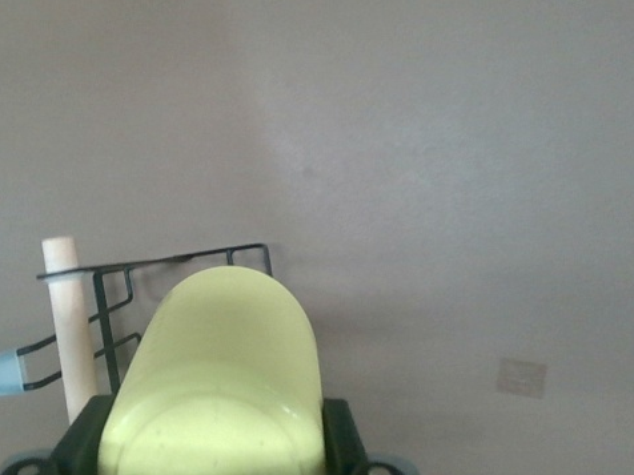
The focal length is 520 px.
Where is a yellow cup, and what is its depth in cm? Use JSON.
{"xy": [213, 446], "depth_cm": 12.7}
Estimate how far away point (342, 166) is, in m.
0.365
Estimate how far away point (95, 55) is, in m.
0.395
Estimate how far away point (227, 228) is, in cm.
37.8
